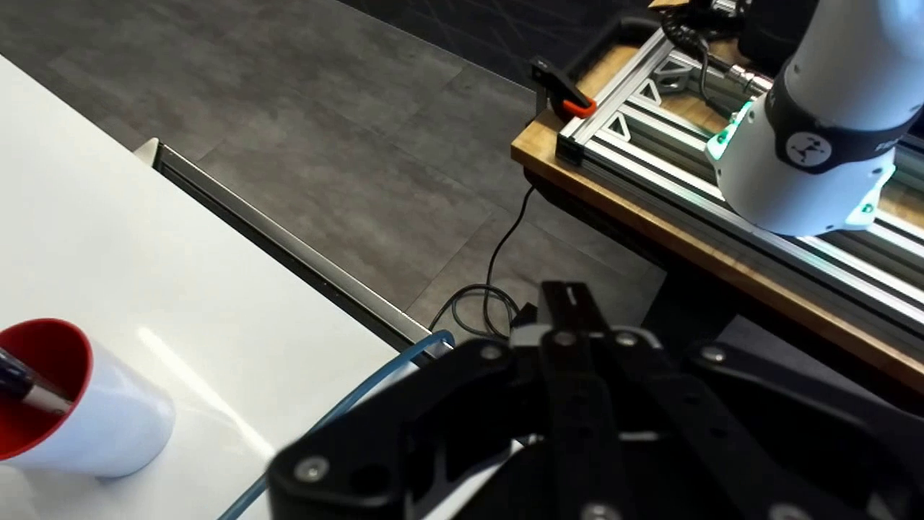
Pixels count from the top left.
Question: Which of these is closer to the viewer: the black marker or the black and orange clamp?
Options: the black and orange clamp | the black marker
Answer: the black marker

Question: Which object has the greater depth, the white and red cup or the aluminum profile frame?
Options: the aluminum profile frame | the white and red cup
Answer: the aluminum profile frame

